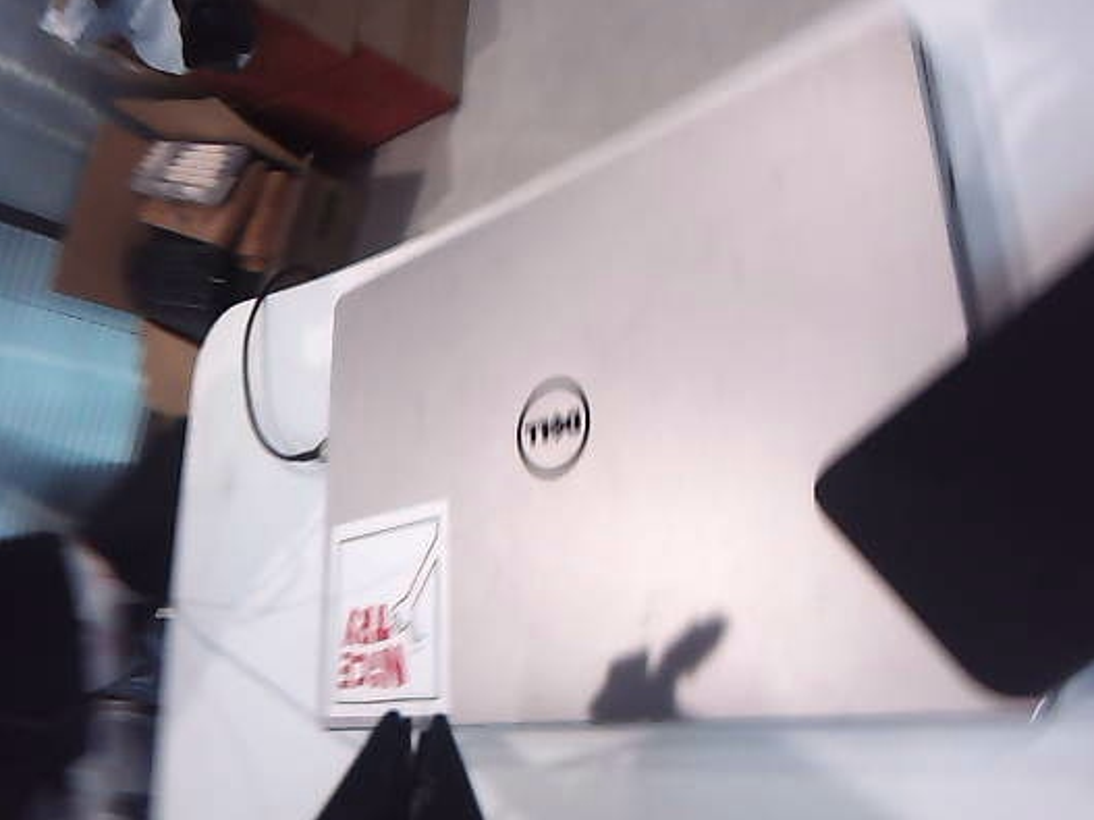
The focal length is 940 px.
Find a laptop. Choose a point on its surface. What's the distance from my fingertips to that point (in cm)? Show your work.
Where the fingertips would meet: pixel (419, 754), depth: about 9.6 cm
Laptop: pixel (594, 399), depth: about 37.0 cm
Ahead = object depth - fingertip depth = 37.0 - 9.6 = 27.4 cm
Right of the fingertips: about 4.3 cm
Down from the fingertips: about -3.2 cm
Distance = sqrt(ahead^2 + right^2 + down^2) = sqrt(27.4^2 + 4.3^2 + (-3.2)^2) = 27.9 cm
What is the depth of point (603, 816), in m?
0.345
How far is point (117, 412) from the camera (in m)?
2.320
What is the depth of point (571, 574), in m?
0.359
